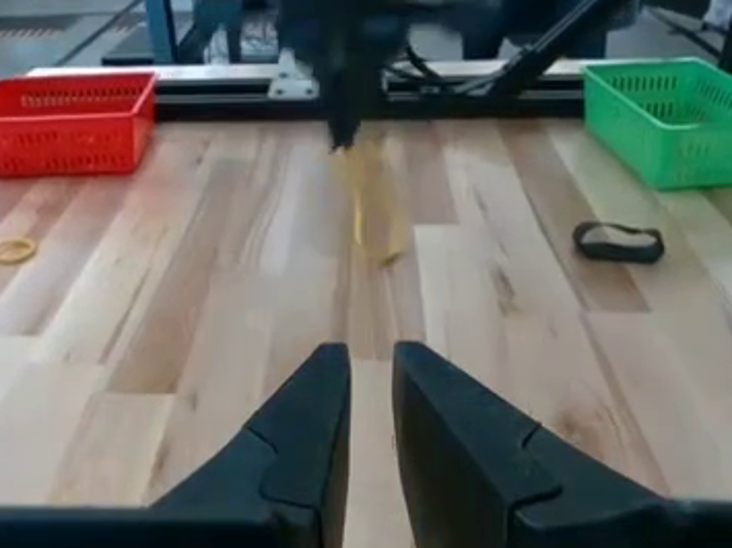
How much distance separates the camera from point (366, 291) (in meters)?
0.41

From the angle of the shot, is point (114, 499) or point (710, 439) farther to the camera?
point (710, 439)

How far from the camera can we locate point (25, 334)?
37.5 centimetres

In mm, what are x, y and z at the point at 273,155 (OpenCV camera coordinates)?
(-83, -105, 583)

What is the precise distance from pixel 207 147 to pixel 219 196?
4.00 inches

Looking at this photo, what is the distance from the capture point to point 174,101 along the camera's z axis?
64.5 cm

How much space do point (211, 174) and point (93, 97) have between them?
0.17m

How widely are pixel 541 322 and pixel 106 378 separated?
0.24 m

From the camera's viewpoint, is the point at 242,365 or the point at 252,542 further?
the point at 242,365

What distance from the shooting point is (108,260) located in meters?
0.44

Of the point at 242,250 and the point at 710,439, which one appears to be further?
the point at 242,250

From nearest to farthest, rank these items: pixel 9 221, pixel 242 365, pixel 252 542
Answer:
pixel 252 542, pixel 242 365, pixel 9 221

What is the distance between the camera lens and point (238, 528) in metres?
0.04

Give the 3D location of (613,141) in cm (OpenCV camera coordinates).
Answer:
(20.7, -11.3, 57.7)

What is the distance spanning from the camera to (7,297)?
40.4 cm

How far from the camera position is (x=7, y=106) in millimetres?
591

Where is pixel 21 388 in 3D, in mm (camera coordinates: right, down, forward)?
(-181, 60, 339)

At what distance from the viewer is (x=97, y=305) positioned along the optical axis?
399mm

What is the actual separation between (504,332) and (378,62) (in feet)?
0.57

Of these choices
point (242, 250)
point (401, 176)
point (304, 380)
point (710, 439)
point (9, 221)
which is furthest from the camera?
point (401, 176)

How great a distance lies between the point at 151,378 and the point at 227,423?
0.182 ft

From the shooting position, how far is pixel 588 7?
23.68 inches

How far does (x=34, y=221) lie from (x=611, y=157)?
1.537 ft
